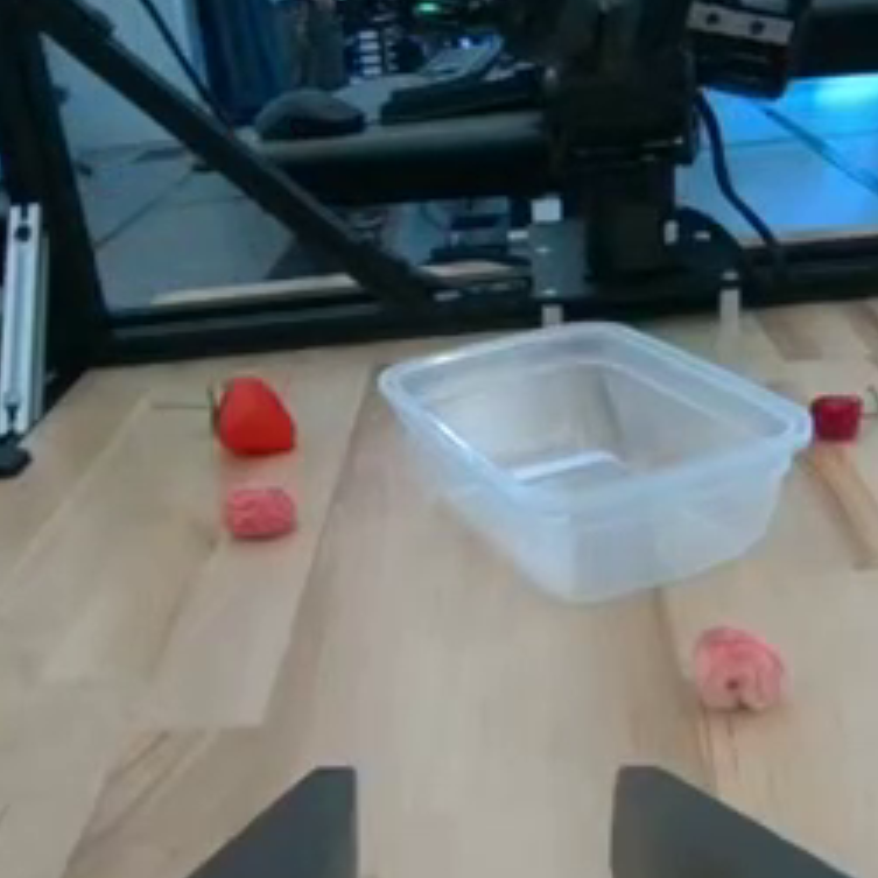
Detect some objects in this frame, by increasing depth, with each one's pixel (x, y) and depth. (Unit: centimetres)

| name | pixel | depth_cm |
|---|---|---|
| clear plastic container | [603, 459] | 52.2 |
| red strawberry | [250, 418] | 57.2 |

